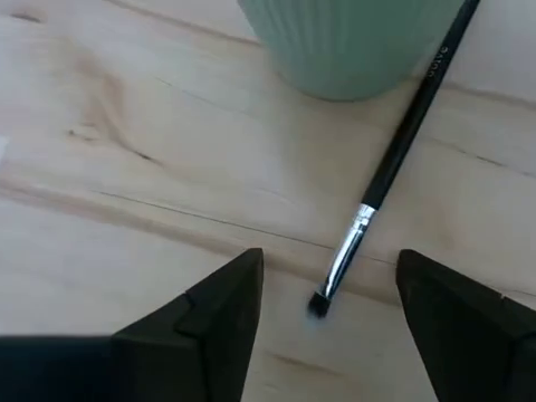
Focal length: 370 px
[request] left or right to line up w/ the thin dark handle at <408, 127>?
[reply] right
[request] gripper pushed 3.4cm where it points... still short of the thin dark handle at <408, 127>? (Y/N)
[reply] N
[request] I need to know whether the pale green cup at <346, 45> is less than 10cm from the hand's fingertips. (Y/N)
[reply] Y
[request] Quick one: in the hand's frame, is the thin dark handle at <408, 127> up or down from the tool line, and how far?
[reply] 3.8cm up
